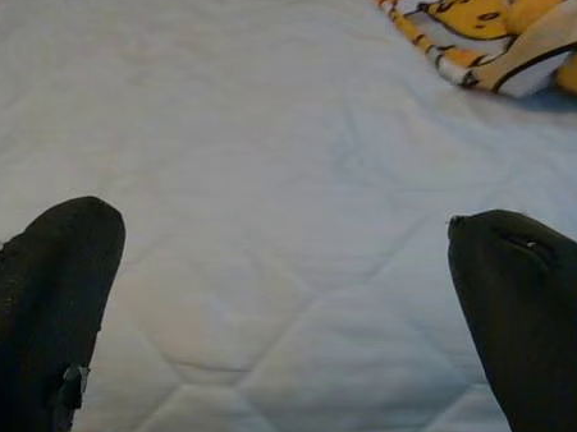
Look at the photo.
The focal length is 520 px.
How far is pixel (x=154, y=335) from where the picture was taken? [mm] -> 348 millimetres
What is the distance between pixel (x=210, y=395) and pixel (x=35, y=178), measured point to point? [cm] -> 27.8 centimetres
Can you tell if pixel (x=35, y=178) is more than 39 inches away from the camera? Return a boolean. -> False
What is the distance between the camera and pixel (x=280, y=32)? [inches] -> 26.6 inches
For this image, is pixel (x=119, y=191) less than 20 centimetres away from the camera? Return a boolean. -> False
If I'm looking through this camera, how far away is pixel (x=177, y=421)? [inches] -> 13.3 inches
